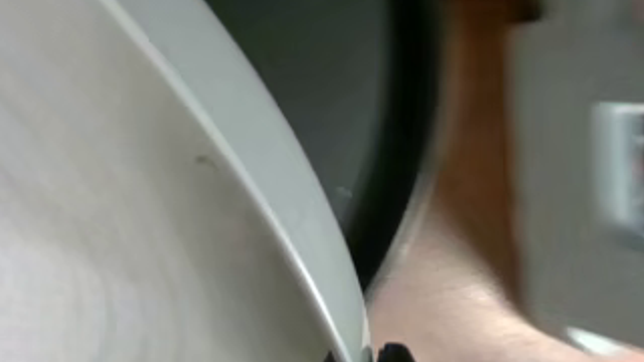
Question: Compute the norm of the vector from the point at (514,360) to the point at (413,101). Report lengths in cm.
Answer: About 16.3 cm apart.

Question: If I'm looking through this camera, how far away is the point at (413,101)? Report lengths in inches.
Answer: Somewhere near 12.2 in.

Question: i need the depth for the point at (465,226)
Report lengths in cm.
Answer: Roughly 34.0 cm from the viewpoint.

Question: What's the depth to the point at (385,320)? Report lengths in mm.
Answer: Close to 332 mm.

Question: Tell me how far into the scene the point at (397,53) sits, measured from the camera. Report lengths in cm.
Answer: About 30.9 cm.

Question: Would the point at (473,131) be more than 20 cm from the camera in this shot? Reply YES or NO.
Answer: YES

